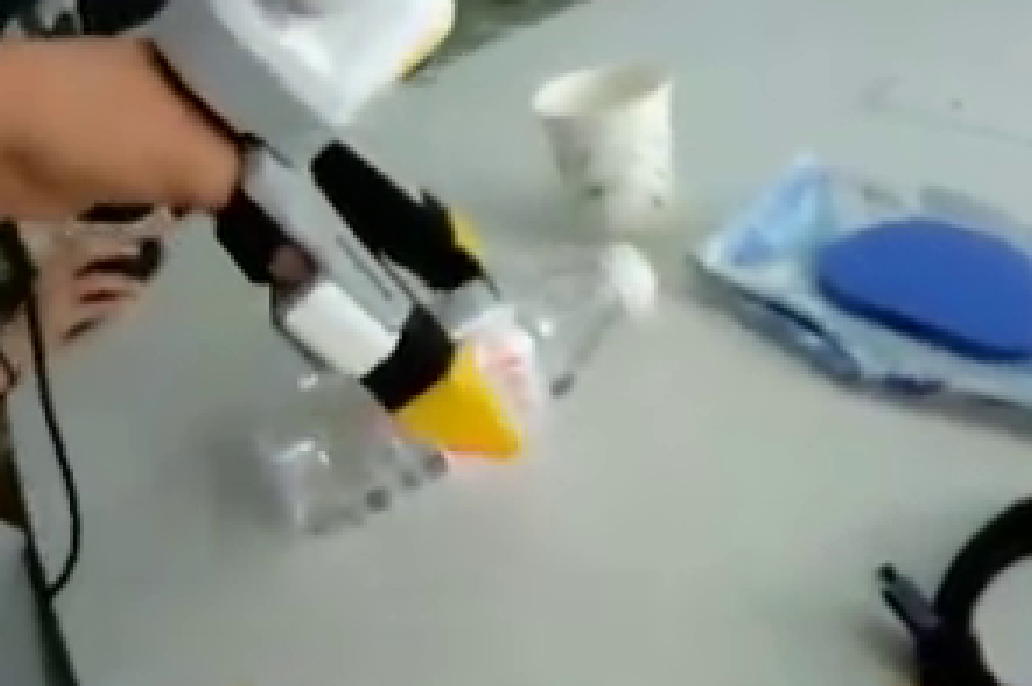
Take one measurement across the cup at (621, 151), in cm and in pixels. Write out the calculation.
Actual size ≈ 5.8 cm
Edge pixels: (552, 155), (668, 149)
Size in the image = √((668 − 552)² + (155 − 149)²) = 116 px
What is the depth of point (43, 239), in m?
0.475
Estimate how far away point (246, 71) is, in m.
0.168
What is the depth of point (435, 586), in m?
0.254
